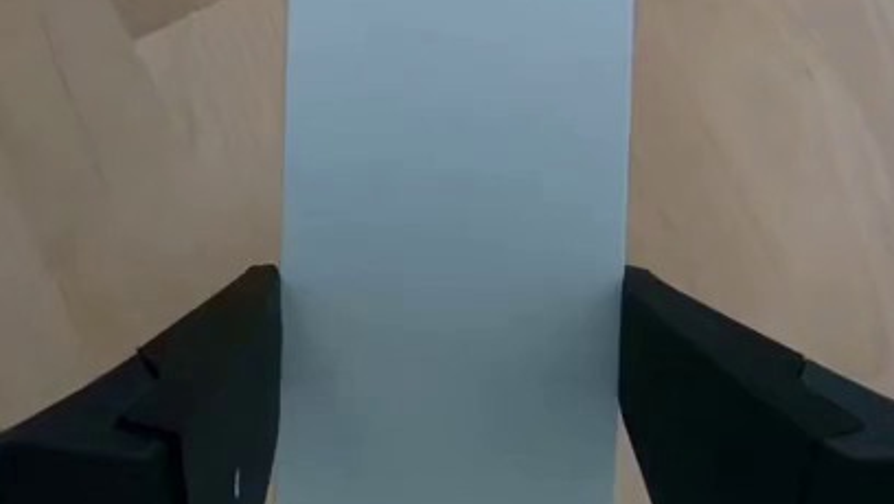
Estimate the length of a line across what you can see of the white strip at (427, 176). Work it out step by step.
Physical span: about 4.9 cm
Opposite edges: (285, 173), (623, 181)
Apparent span = sqrt((623 - 285)^2 + (181 - 173)^2) = 338 px
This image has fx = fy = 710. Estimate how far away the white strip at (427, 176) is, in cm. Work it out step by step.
Distance = focal length * physical span / apparent span = 710 * 4.9 / 338 = 10.3 cm
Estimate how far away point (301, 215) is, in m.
0.103
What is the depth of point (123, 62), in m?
0.191
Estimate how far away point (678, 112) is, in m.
0.201
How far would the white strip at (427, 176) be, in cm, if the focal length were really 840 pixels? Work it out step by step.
Distance = focal length * physical span / apparent span = 840 * 4.9 / 338 = 12.2 cm
